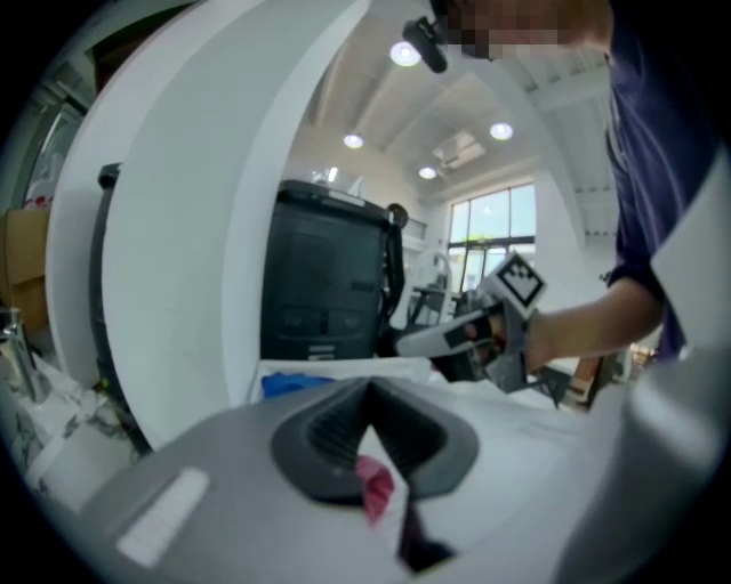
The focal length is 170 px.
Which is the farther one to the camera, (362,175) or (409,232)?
(409,232)

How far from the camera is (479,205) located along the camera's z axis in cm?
504.6

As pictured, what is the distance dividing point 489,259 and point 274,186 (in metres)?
6.05

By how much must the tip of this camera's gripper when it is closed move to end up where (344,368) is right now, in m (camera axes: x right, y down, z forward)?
(-0.068, 0.148, 0.318)

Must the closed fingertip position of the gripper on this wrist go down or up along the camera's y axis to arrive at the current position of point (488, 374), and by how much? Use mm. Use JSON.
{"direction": "down", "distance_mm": 41}

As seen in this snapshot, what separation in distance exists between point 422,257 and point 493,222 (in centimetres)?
619.7

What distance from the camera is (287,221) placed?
1.738ft

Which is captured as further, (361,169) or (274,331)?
(361,169)

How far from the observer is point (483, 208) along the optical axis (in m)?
4.91

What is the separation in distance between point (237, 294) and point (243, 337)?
3.50 inches

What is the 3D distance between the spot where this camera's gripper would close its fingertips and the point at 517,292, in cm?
16.7

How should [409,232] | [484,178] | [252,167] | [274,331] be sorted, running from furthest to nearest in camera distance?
[409,232] > [484,178] > [274,331] > [252,167]

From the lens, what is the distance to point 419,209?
666.1 cm

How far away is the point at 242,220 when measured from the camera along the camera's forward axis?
0.620 ft

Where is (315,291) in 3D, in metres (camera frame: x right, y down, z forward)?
(-0.182, -0.005, 0.594)

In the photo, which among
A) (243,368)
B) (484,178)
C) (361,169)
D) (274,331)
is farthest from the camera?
(361,169)

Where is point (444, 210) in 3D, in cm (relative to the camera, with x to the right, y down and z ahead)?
(311.9, -332.6, 618.6)

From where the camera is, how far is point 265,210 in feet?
0.96

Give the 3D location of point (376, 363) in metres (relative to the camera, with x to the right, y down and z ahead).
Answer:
(0.026, 0.206, 0.478)

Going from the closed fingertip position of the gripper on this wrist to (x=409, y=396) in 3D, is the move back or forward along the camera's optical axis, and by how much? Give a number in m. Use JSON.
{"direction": "back", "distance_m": 0.033}

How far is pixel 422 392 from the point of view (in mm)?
79

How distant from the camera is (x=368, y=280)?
696 millimetres

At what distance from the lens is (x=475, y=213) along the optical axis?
17.048 feet

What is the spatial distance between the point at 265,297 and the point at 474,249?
634.2cm

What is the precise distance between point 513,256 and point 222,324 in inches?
13.95

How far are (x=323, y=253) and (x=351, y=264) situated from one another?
111 millimetres

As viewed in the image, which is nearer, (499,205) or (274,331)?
(274,331)
